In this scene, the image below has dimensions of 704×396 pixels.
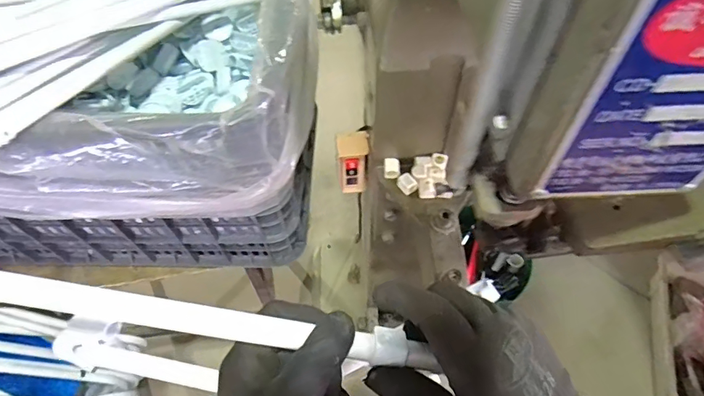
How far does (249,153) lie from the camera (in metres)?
0.533

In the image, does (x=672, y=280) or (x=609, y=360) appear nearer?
(x=609, y=360)

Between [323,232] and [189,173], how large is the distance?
3.926 ft

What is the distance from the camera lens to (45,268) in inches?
32.74

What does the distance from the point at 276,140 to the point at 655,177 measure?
0.440m

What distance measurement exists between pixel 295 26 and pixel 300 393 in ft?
1.587

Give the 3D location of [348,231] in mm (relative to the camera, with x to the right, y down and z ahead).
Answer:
(-12, 118, 1639)

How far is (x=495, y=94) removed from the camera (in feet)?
0.636

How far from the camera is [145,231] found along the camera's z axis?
0.744 metres

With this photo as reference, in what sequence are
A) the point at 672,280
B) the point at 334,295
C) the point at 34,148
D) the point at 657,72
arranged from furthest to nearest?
the point at 672,280 → the point at 334,295 → the point at 34,148 → the point at 657,72

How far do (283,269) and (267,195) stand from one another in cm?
104.0

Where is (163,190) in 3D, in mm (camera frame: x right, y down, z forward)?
(-238, -10, 582)

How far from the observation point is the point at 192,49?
0.706 metres

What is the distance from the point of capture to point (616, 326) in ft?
4.755

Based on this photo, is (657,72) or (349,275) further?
(349,275)

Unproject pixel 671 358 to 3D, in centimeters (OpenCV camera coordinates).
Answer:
(94.1, 47.4, 135.6)

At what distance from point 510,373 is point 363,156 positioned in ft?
1.708

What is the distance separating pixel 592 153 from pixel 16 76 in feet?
1.879

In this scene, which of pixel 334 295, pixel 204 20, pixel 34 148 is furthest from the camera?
pixel 334 295

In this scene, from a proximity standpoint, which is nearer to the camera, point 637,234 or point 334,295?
point 637,234

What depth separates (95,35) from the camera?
23.01 inches

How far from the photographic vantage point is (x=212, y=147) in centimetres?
51.7

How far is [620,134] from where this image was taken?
6.51 inches
